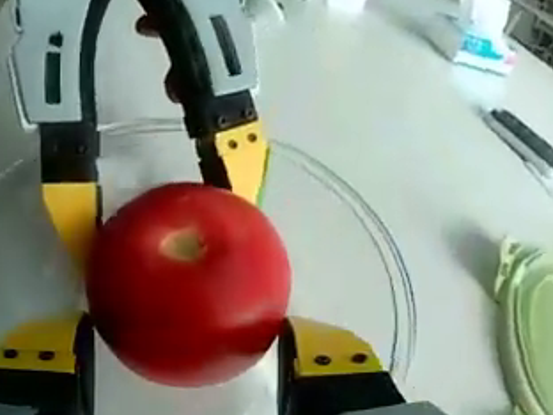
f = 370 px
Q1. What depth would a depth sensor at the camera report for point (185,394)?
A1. ~0.148m

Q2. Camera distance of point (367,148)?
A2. ~0.304m

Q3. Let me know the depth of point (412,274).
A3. ~0.224m

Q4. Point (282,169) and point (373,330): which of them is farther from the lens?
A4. Point (282,169)

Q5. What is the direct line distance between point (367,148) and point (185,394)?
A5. ~0.232m

